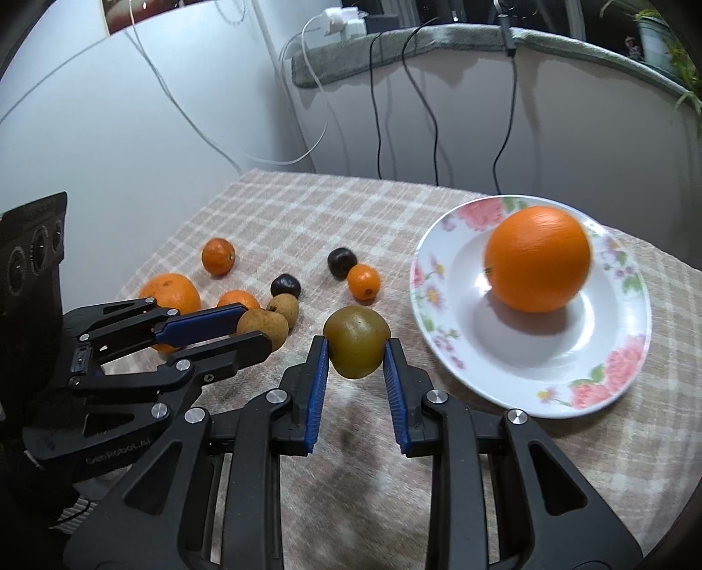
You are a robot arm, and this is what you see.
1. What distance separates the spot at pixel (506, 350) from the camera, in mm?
141
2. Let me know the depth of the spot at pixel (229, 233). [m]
0.324
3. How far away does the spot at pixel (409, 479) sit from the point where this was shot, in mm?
109
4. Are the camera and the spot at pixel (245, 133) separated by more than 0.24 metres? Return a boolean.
True
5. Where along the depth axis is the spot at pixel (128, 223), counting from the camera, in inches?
12.3
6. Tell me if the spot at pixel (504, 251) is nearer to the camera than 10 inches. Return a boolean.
True
